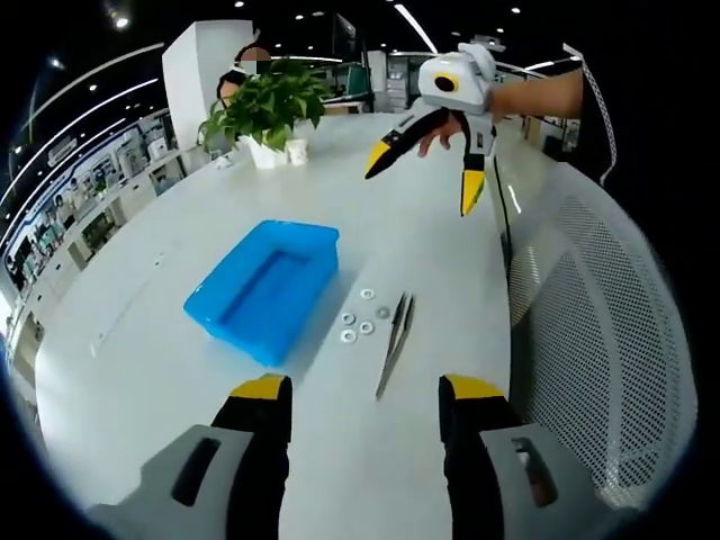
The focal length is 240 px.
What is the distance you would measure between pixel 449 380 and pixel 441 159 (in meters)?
0.657

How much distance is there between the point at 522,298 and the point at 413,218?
212 mm

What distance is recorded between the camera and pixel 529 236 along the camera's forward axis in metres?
0.294

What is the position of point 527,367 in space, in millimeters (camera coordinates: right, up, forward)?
(178, -104, 201)

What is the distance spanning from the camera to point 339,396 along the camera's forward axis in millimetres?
186

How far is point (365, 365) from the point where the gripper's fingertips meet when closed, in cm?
9.6

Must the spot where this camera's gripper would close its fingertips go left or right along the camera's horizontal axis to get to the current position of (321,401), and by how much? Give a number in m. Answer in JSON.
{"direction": "left", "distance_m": 0.041}

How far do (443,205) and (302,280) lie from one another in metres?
0.305

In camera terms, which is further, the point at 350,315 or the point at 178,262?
the point at 178,262

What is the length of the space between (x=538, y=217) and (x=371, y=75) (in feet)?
5.682

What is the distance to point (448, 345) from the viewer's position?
0.215 meters

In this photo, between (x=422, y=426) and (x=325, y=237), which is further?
(x=325, y=237)

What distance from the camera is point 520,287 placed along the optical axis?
0.973 feet

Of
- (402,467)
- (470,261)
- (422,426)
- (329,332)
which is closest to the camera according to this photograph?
(402,467)

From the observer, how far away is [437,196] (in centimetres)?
43.1

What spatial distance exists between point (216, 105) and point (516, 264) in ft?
2.879

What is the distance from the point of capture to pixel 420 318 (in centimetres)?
24.0

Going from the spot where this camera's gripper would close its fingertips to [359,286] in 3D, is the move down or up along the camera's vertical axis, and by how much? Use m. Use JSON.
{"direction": "up", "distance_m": 0.042}

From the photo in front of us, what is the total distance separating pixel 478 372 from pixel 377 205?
0.320m

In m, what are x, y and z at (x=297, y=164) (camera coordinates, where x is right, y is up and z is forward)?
(-0.196, 0.315, 0.626)

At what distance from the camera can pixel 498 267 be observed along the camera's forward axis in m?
0.285

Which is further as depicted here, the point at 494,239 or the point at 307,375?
the point at 494,239

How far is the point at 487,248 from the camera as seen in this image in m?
0.314

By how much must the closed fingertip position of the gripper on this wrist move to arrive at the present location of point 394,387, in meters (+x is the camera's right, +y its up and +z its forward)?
(0.022, -0.042, 0.074)

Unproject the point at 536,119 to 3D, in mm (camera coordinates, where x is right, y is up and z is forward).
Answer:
(3417, 3045, 3060)

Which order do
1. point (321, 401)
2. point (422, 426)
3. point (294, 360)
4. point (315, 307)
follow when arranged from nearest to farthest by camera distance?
point (422, 426) < point (321, 401) < point (294, 360) < point (315, 307)

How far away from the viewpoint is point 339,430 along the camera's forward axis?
0.164 meters
